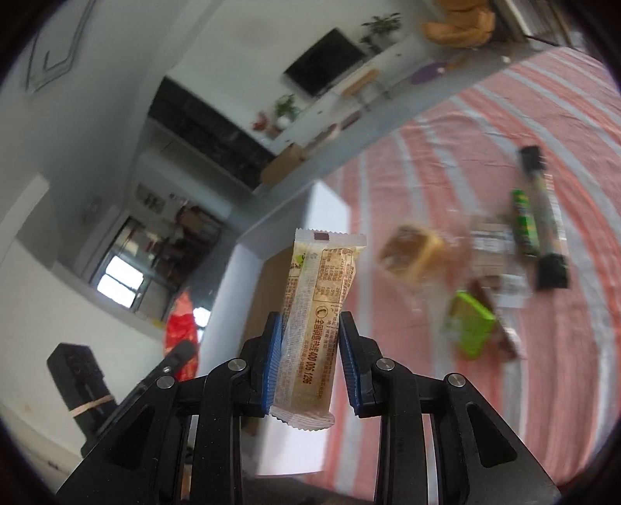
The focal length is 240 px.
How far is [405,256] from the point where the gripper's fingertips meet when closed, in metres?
0.17

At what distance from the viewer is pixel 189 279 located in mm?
4400

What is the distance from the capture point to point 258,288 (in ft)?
2.00

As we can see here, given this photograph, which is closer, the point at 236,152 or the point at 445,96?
the point at 445,96

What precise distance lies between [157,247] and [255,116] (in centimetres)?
364.3

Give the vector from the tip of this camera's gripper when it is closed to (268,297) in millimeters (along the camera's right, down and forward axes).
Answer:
(-92, 58, 420)

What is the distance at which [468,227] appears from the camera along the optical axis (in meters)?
0.26

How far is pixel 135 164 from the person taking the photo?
3.48 m

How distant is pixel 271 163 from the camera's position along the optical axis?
9.450ft

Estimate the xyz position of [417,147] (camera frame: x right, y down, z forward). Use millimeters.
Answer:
(224, -222, 413)

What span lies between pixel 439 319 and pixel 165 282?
5.38 m

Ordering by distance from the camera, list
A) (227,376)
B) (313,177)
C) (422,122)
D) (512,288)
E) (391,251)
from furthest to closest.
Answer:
(313,177) → (422,122) → (391,251) → (512,288) → (227,376)

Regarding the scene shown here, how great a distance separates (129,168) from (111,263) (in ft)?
6.67

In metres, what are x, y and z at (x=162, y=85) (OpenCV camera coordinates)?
(-2.004, -2.369, 2.211)

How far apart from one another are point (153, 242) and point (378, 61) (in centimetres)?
542.7

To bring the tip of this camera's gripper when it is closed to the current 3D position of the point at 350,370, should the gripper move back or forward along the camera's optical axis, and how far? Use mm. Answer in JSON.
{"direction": "back", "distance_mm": 52}

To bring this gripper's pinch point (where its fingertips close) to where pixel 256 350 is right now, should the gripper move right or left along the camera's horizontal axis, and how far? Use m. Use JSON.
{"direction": "left", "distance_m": 0.021}

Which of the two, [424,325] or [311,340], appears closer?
[311,340]

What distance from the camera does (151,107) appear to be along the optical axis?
2477mm

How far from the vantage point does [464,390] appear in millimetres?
55

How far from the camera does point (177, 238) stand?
13.413 feet

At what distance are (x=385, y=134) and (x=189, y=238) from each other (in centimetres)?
371.9

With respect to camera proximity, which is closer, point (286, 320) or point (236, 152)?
point (286, 320)

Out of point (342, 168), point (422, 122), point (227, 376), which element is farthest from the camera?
point (342, 168)

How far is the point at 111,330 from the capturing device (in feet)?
5.05

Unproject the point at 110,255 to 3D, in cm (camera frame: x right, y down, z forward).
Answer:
(-421.9, -4.2, 386.8)

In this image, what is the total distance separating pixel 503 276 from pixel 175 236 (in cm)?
479.6
